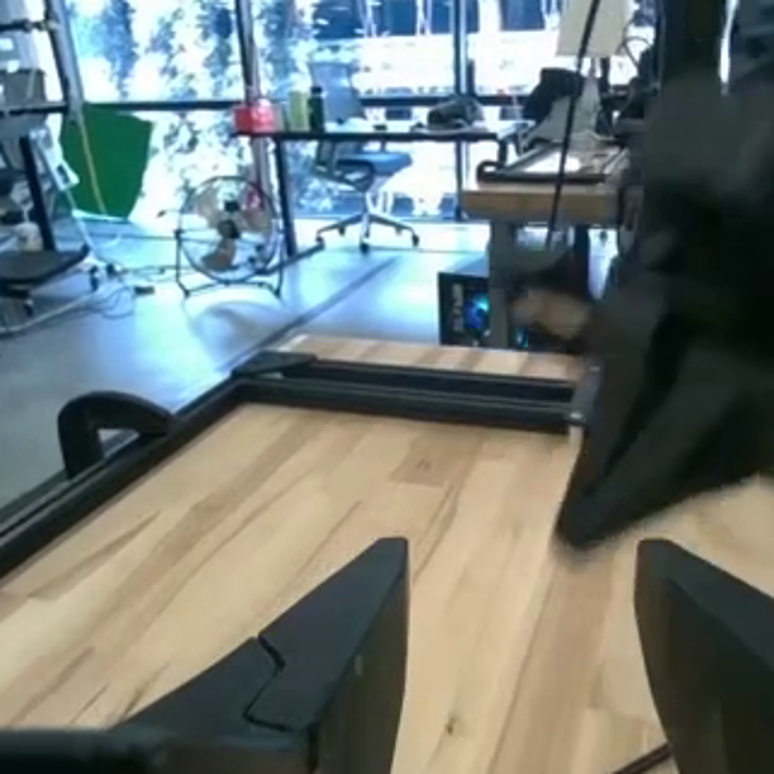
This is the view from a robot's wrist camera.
For the fingers to point right at the slim dark handle at (640,767), the wrist-cam view says move down.
The horizontal offset in the image from the tool tip to the slim dark handle at (640,767) is 2.7 in to the right.
